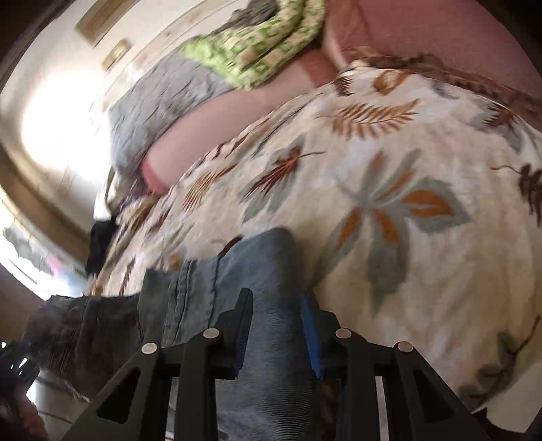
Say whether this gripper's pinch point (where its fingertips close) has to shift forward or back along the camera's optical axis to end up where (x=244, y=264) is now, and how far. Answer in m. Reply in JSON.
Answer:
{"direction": "forward", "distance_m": 0.052}

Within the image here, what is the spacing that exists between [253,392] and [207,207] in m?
0.314

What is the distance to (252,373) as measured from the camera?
134 mm

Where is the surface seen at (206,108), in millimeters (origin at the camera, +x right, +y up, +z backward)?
(-218, 413, -538)

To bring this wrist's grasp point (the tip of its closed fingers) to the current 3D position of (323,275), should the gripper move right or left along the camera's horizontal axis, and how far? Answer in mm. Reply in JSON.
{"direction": "right", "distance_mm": 37}

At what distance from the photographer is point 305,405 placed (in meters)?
0.102

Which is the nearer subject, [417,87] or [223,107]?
[417,87]

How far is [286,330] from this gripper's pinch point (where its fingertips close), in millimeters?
30

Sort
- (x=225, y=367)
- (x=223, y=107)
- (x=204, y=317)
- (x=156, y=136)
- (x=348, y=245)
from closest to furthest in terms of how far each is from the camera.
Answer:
(x=225, y=367) → (x=348, y=245) → (x=204, y=317) → (x=223, y=107) → (x=156, y=136)

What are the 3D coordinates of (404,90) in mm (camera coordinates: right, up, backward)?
(235, 269, -249)

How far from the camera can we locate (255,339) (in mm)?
145

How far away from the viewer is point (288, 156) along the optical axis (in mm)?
308

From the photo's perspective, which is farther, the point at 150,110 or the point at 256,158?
the point at 150,110

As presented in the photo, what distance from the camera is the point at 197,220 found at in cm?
36.0

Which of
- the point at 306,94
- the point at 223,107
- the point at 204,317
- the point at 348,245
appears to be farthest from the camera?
the point at 223,107

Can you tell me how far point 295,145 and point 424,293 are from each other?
0.286 m

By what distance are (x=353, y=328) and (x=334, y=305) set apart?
0.023 metres

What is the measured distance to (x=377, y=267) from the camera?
5.46 inches

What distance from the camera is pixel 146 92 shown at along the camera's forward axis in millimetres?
515

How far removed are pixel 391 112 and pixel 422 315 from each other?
28.7cm

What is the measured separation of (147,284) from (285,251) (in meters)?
0.227

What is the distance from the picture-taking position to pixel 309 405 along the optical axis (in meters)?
0.101

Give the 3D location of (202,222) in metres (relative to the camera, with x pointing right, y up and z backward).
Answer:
(-0.125, 0.030, -0.345)

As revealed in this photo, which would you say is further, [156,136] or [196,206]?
[156,136]

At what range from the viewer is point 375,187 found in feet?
0.594

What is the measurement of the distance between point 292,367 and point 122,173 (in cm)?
87.9

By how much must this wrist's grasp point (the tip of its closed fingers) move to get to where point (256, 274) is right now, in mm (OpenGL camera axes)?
(-16, 8, -41)
